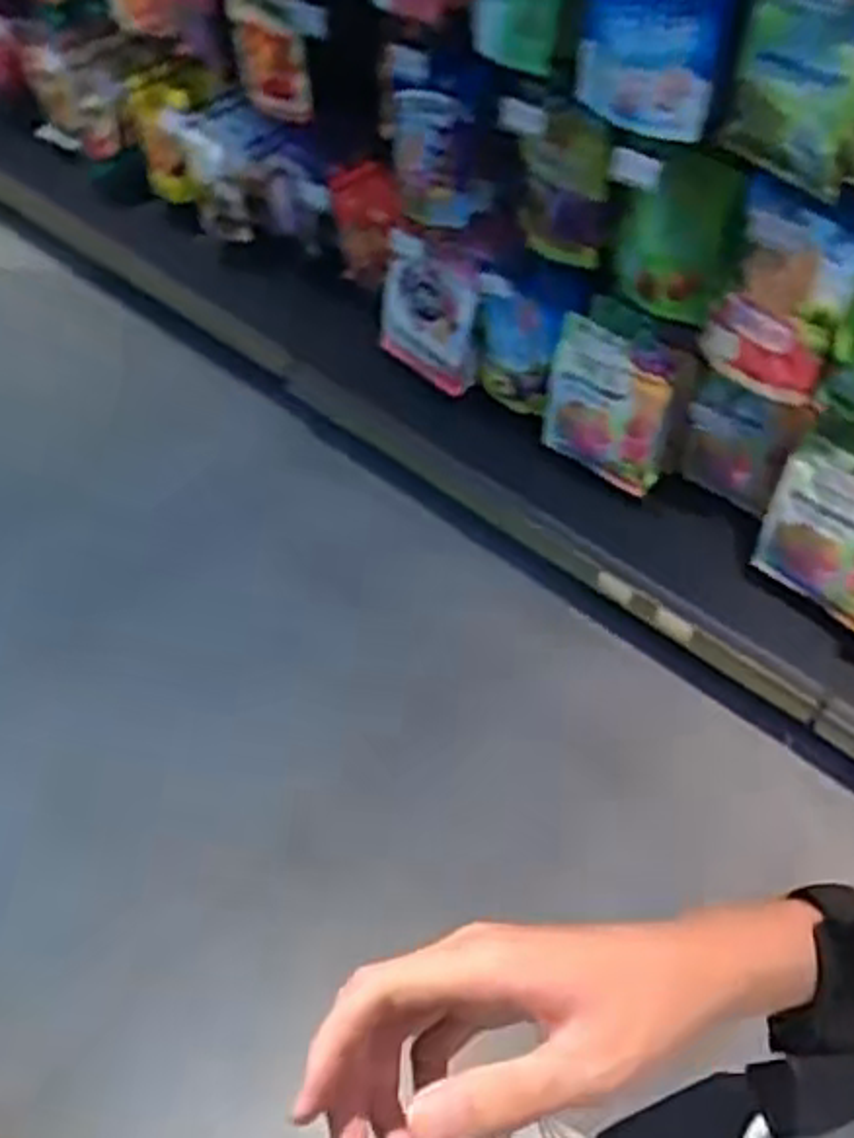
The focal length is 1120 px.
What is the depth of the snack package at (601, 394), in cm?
181.4
